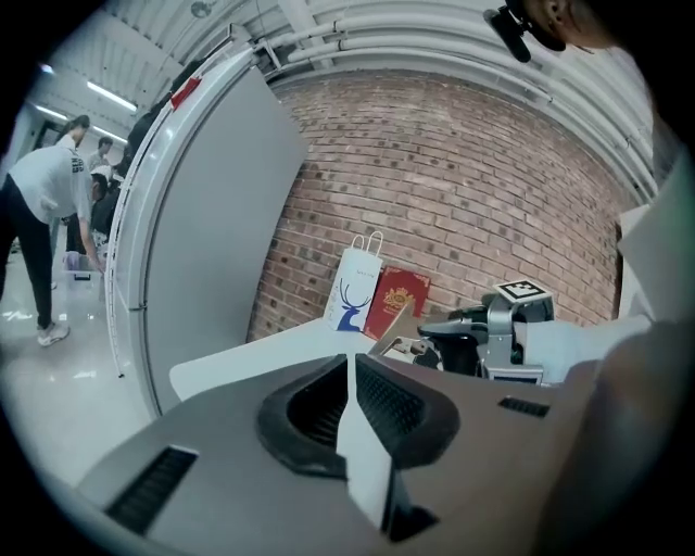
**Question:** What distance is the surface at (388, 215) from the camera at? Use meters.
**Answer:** ~0.653 m

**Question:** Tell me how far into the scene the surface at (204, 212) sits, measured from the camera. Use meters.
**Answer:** ~0.377 m

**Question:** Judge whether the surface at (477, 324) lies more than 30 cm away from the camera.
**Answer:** no

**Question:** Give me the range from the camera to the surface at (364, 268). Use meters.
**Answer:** ~0.534 m

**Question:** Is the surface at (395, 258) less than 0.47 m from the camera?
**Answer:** no

